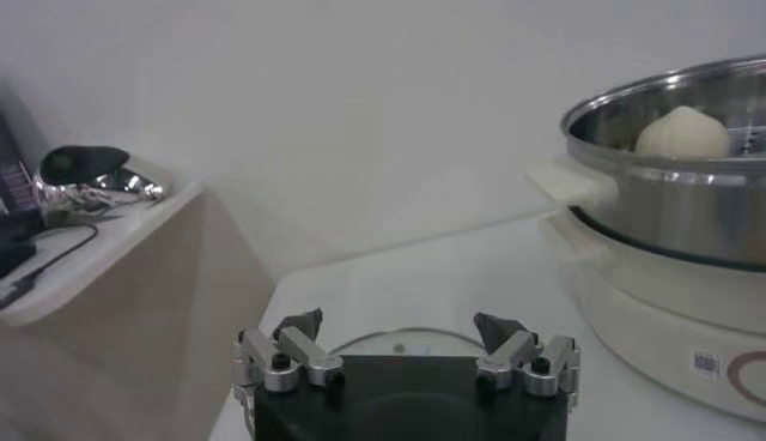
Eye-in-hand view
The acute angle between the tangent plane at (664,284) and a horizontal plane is 83°.
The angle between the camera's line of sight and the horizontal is 25°.
